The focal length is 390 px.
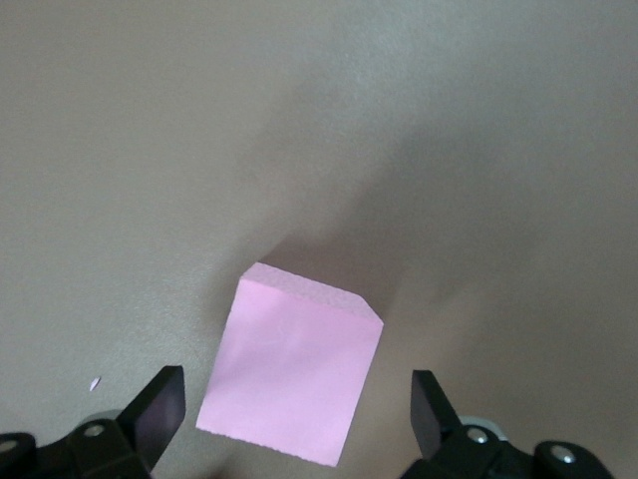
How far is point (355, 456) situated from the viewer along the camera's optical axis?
0.217 meters

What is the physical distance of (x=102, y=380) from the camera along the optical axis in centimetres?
20.6

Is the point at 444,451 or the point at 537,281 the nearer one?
the point at 444,451

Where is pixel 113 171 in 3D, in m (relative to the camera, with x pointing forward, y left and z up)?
(0.201, 0.110, 0.038)

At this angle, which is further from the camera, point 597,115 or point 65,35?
point 597,115

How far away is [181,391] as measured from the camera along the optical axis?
151mm

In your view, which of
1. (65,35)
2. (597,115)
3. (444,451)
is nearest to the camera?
(444,451)

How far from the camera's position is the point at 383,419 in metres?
0.217

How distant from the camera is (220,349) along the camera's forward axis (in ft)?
0.488

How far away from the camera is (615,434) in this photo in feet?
0.745

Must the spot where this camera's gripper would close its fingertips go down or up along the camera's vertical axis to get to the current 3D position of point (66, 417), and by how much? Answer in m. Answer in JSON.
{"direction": "down", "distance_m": 0.031}

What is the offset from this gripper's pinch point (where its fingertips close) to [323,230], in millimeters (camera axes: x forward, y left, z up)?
(46, -11, 70)

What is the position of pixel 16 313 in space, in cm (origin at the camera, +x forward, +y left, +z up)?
(20.1, 16.1, -3.7)

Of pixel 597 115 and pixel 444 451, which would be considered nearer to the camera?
pixel 444 451

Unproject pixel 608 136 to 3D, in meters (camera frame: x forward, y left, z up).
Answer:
(0.218, -0.163, 0.061)

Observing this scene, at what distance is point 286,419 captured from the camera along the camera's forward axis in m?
0.151

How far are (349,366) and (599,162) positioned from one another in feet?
0.615

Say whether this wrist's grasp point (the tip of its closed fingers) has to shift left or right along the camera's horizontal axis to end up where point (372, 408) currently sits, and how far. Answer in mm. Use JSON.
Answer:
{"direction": "right", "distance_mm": 39}

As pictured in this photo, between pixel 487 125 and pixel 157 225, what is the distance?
0.188 meters

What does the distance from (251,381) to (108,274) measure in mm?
108

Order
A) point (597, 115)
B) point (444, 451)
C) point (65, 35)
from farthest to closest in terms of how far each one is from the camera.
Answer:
point (597, 115), point (65, 35), point (444, 451)

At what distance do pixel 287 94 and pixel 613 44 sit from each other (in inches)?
7.29

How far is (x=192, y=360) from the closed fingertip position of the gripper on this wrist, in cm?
7.4

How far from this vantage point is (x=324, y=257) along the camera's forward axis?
0.691 ft

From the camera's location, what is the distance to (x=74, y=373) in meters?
0.205

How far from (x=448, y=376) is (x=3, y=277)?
0.246 meters

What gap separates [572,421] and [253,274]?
20.7 centimetres
